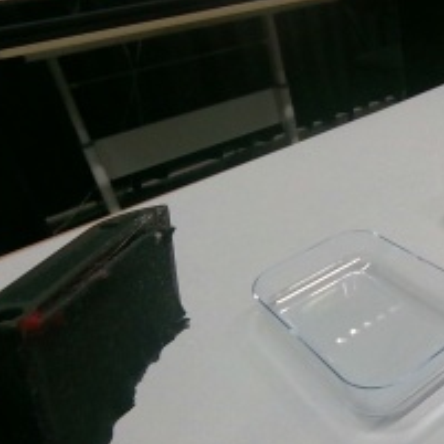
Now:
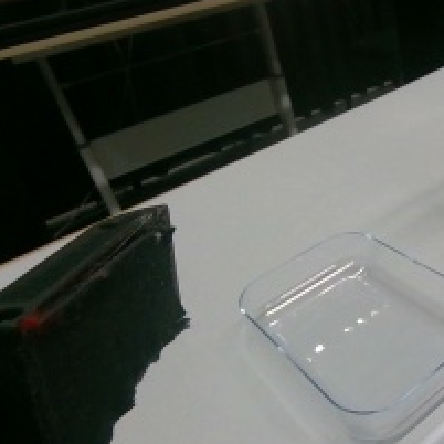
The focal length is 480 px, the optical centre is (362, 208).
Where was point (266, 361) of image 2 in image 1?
[276, 344]
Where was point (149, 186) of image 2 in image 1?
[149, 188]
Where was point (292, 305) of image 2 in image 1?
[301, 296]
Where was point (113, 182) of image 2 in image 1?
[115, 182]
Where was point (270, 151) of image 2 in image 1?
[279, 154]
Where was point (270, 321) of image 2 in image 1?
[281, 308]
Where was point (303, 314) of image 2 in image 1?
[311, 304]
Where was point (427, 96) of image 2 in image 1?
[431, 109]
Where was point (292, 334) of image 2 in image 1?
[302, 320]
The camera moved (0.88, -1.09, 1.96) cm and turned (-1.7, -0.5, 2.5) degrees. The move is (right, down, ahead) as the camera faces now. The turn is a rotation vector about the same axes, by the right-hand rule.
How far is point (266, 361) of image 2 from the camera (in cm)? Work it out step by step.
Same point in image 1: (276, 344)
Lens distortion: small
Without the rotation = (276, 344) rotated by (1.7, 0.5, -2.5) degrees = (287, 332)
Shift in y = 332 - 361 = -29 px
Pixels from centre = 332 - 208 = 124 px
Depth = (focal length × move down - pixels from centre × move ahead) / shift = (480 × (-1.09) - 124 × 1.96) / (-29) = (-523.2 - 243.04) / (-29) = -766.24 / (-29) = 26.4 cm
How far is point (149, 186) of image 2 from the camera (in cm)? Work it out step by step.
Same point in image 1: (149, 188)
Lens distortion: small
Without the rotation = (149, 188) rotated by (1.7, 0.5, -2.5) degrees = (153, 183)
Shift in x = 153 - 149 = 4 px, too small to triangulate
Depth by eye ≈ 194.5 cm
